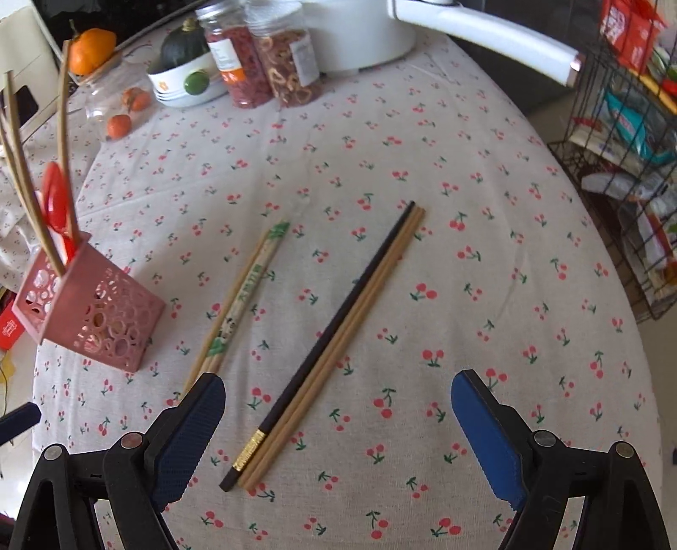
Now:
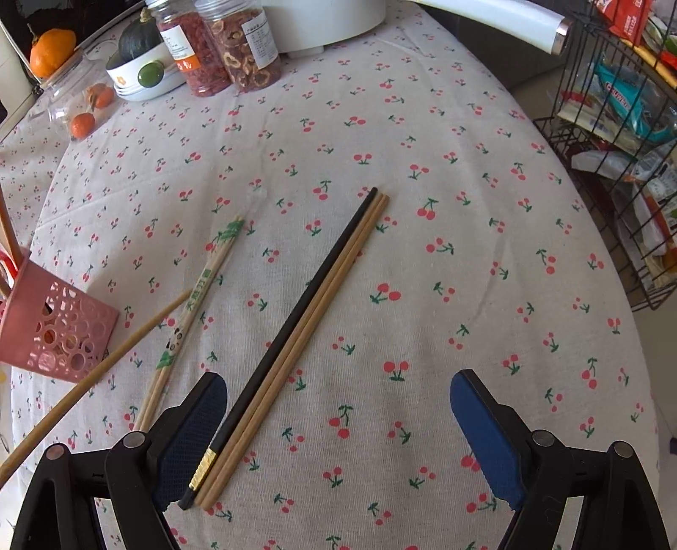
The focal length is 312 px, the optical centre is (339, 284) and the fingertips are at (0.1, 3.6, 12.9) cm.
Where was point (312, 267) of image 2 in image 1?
[359, 268]
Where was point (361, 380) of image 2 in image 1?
[403, 366]
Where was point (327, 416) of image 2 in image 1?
[372, 398]
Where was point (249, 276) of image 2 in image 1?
[300, 274]
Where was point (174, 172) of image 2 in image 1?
[221, 177]
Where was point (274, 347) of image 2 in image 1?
[324, 336]
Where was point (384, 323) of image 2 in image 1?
[423, 318]
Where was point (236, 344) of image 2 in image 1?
[287, 334]
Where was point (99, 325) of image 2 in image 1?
[145, 314]
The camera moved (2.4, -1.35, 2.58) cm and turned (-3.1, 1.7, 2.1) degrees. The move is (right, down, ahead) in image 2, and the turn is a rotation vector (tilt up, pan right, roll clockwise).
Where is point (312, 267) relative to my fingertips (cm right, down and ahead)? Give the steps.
Same point in image 1: (359, 268)
Lens distortion: small
With the camera's turn undone = (359, 268) rotated by (3.1, -1.7, -2.1) degrees = (349, 250)
Parallax in x = 349 − 312 = 37 px
Pixels from centre = 349 − 339 = 10 px
Depth = (focal length × move right − pixels from centre × move ahead) / parallax = (312 × 2.4 − 10 × 2.58) / 37 = (748.8 − 25.8) / 37 = 723 / 37 = 19.5 cm
Right of the camera = (x − centre x) × depth / focal length = (312 − 339) × 19.5 / 312 = -1.7 cm
Down from the camera = (y − centre y) × depth / focal length = (267 − 284) × 19.5 / 312 = -1.1 cm
Offset = (right, down, depth) − fingertips = (-1.7, -1.1, 19.5) − (0.1, 3.6, 12.9) = (-1.8, -4.7, 6.6) cm
Is that point where the fingertips would close? no
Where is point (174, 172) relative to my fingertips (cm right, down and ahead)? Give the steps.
Same point in image 1: (221, 177)
Lens distortion: too large to triangulate
Estimated depth ≈ 25.1 cm
Right of the camera ≈ -15.6 cm
Down from the camera ≈ -10.6 cm
Offset = (right, down, depth) − fingertips = (-15.6, -10.6, 25.1) − (0.1, 3.6, 12.9) = (-15.7, -14.2, 12.2) cm
Is that point where the fingertips would close? no
